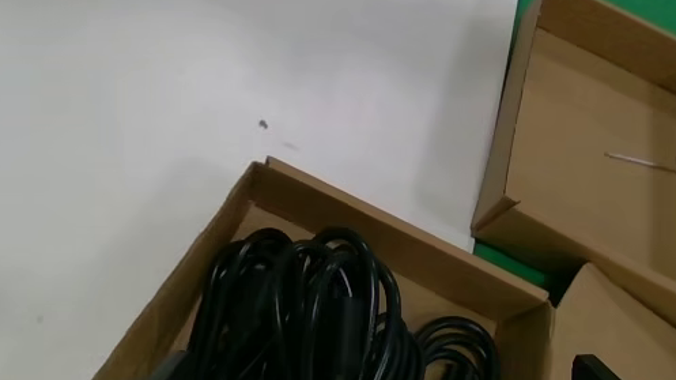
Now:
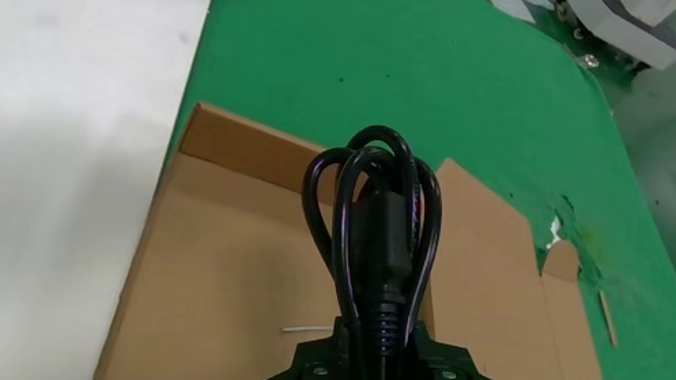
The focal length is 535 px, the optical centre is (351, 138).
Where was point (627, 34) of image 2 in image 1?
out of view
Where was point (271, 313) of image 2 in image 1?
[597, 143]
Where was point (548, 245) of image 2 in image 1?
out of view
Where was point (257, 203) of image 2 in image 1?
[582, 66]
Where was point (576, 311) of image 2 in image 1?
out of view
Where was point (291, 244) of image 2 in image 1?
[610, 99]
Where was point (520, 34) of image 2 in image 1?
out of view
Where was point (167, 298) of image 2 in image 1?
[525, 117]
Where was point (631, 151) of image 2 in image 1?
out of view
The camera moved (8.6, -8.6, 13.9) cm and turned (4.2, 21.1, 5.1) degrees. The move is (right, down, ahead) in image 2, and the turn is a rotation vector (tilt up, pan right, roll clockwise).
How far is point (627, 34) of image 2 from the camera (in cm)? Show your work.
In image 1: out of view, so can't triangulate
Depth by eye ≈ 293.0 cm
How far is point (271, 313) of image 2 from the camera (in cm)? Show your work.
In image 1: (597, 143)
Lens distortion: small
Without the rotation = (597, 143) rotated by (-4.2, -21.1, -5.1) degrees = (386, 169)
Disparity in y = 169 − 313 = -144 px
Pixels from centre = 169 − 138 = 31 px
Depth = (focal length × move down − pixels from centre × move ahead) / disparity = (535 × (-8.6) − 31 × 13.9) / (-144) = (-4601 − 430.9) / (-144) = -5031.9 / (-144) = 34.9 cm
